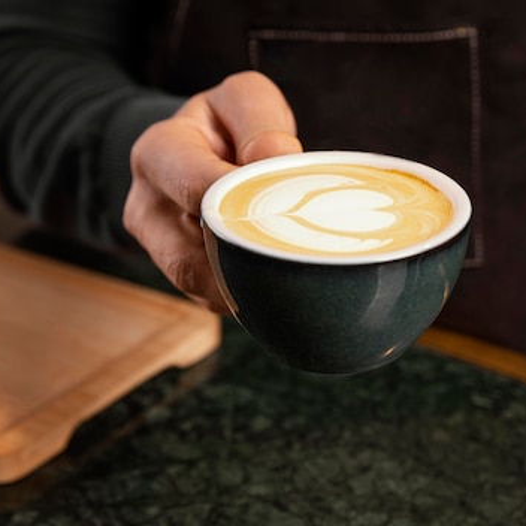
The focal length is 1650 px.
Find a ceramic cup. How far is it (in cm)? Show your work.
Pixel: (336, 253)
Edges: (208, 253), (462, 256)
Size in pixels = √((462 - 208)² + (256 - 253)²) = 254 px
Real size ≈ 9.2 cm
Depth = focal length × real size / size in pixels = 1650 × 9.2 / 254 = 59.8 cm
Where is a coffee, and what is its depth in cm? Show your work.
Pixel: (335, 209)
Edges: (218, 209), (452, 209)
Size in pixels = 452 - 218 = 234 px
Real size ≈ 8.8 cm
Depth = focal length × real size / size in pixels = 1650 × 8.8 / 234 = 62.1 cm
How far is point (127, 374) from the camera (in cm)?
81.8
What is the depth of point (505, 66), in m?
0.934
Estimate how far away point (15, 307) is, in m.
0.892
